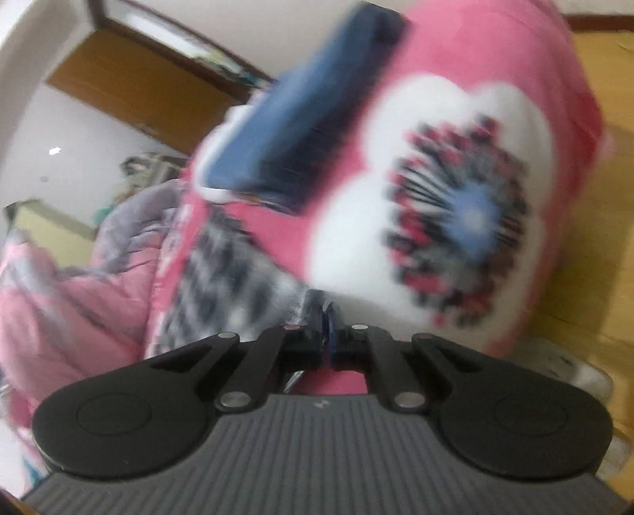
**Question:** Is distance camera to the spot at pixel (209, 174) smaller than 170 mm? Format: JSON
**Answer:** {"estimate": false}

**Question:** Would the spot at pixel (320, 102) be more than 140 mm from the camera in this shot? Format: JSON
**Answer:** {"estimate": true}

**Question:** Camera-to-spot at pixel (241, 12) range (mm)? Format: JSON
**Answer:** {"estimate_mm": 1122}

**Question:** The spot at pixel (512, 123) and the spot at pixel (480, 199): distance (mm)? Format: JSON
**Answer:** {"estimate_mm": 59}

